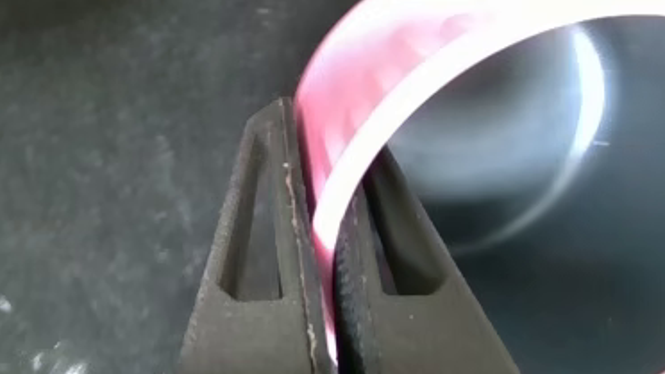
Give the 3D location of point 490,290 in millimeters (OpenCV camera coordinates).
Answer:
(28, 18, 111)

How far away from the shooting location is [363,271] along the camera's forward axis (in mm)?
65

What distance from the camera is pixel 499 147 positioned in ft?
0.38

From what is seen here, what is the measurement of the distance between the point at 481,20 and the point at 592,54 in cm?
5.4

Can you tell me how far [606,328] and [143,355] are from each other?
0.351 ft

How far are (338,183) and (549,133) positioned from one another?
0.06 metres

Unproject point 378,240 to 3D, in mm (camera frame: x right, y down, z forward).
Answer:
(5, 6, 70)

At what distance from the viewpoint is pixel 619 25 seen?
0.10m

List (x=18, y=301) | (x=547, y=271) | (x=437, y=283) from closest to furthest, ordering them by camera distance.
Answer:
(x=437, y=283) → (x=547, y=271) → (x=18, y=301)

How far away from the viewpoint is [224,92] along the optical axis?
13.3 centimetres

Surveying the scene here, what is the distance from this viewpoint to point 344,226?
0.223 feet

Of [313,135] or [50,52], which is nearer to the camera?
[313,135]

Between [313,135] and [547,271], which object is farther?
[547,271]

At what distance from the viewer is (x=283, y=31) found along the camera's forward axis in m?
0.13

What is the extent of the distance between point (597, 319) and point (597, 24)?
4.8cm

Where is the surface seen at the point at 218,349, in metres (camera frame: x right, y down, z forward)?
(-0.011, 0.015, 0.055)

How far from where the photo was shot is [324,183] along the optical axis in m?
0.07

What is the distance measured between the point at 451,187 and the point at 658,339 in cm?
4.0

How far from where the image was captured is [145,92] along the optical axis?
12.7cm

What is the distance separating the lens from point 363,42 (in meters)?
0.08

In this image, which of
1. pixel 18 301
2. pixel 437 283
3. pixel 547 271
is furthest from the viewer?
pixel 18 301

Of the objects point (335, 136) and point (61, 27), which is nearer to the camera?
point (335, 136)

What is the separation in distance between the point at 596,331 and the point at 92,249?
0.347 ft
